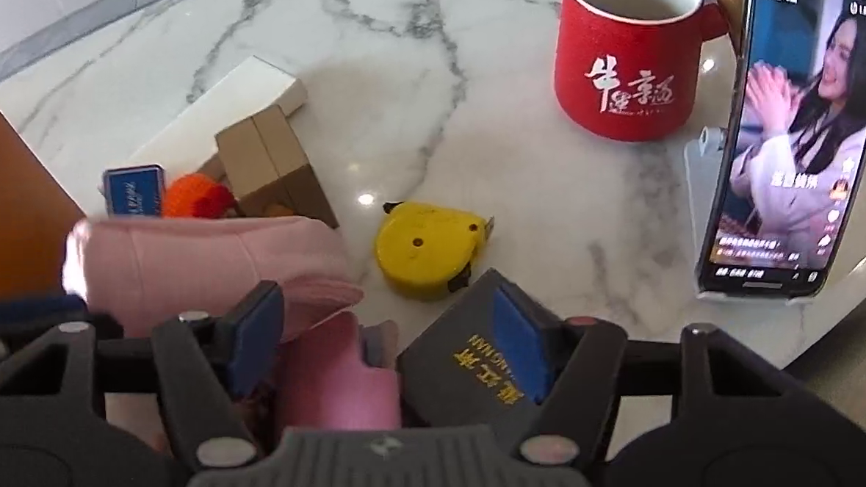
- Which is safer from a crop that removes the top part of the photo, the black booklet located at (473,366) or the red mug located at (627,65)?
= the black booklet
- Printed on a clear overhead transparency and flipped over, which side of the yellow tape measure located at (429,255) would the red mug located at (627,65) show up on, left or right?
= left
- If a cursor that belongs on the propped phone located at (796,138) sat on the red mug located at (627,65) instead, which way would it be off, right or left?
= left
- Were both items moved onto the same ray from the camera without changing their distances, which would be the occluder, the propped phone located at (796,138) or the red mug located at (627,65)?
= the propped phone
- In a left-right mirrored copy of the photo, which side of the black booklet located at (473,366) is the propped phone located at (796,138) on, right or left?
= left
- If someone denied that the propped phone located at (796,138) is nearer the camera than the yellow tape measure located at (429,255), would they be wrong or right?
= wrong
